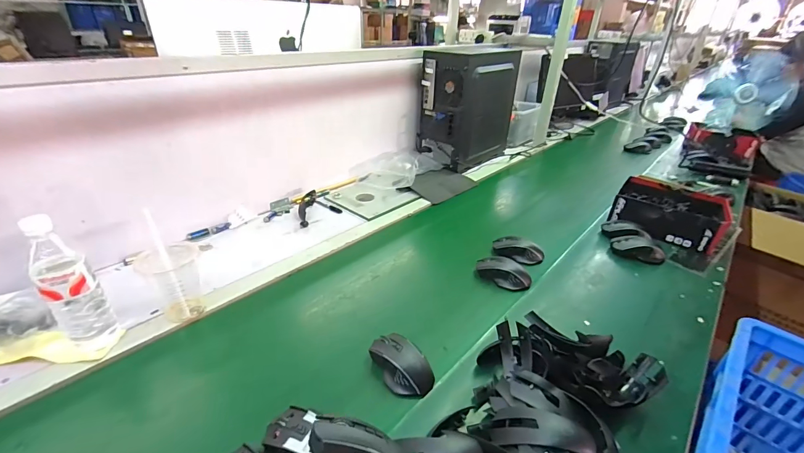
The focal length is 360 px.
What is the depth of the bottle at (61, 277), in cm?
54.7
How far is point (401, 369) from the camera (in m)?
0.547
